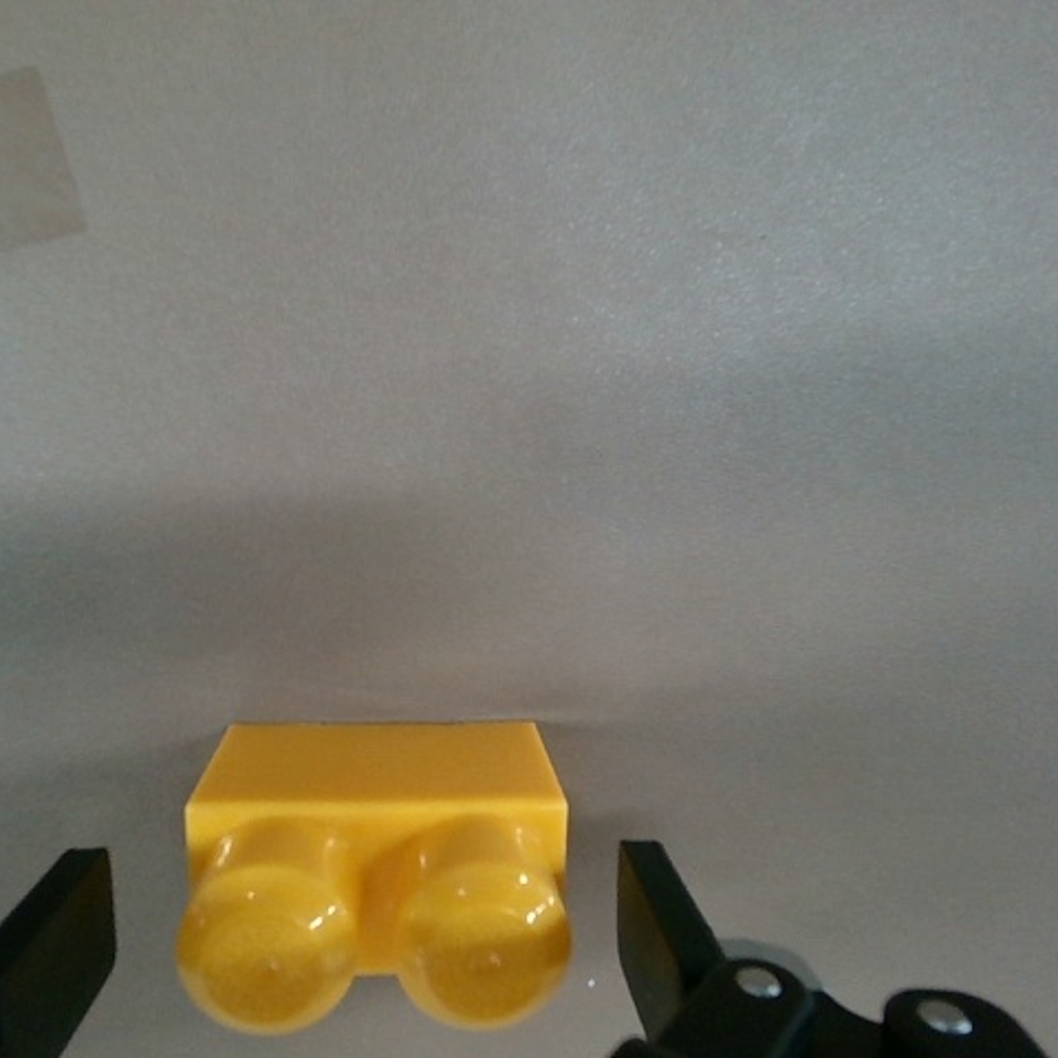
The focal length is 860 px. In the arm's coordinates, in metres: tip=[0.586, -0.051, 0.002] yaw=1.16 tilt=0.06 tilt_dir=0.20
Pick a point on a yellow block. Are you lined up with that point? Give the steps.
Yellow block: pixel (371, 871)
Where the gripper would land: (369, 861)
Offset right in the picture ≈ 0.002 m
Offset up in the picture ≈ 0.012 m
Picture right, in the arm's axes = (cos(yaw), sin(yaw)) = (cos(1.16), sin(1.16)) = (0.399, 0.917)
Picture up, in the arm's axes = (-sin(yaw), cos(yaw)) = (-0.917, 0.399)
Move = offset right × picture right + offset up × picture up = 0.002 × (0.399, 0.917) + 0.012 × (-0.917, 0.399) = (-0.010, 0.007) m
Target = tip + move = (0.586, -0.051) + (-0.010, 0.007) = (0.576, -0.044) m
Length of the move = √((-0.010)² + 0.007²) = 0.012 m
Lined up (within 0.02 m)? 0.012 < 0.02, so yes
